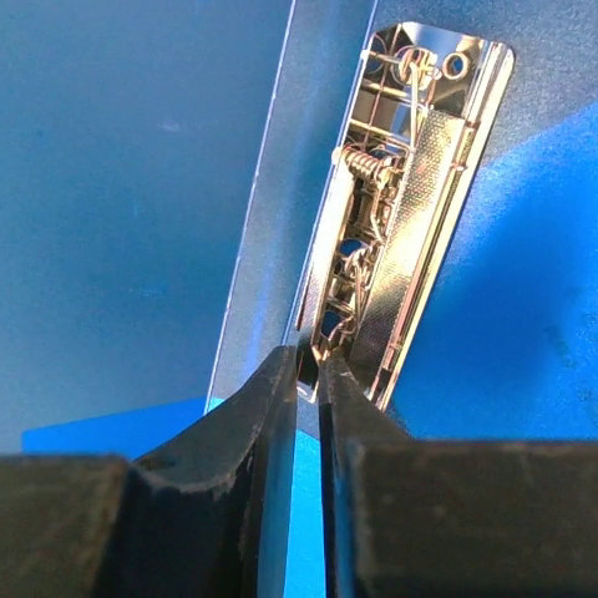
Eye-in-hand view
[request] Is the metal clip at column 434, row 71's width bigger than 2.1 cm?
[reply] Yes.
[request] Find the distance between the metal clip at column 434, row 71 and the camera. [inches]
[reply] The camera is 4.6 in from the metal clip at column 434, row 71.
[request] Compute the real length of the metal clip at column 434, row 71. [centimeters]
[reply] It's 7.9 cm long.
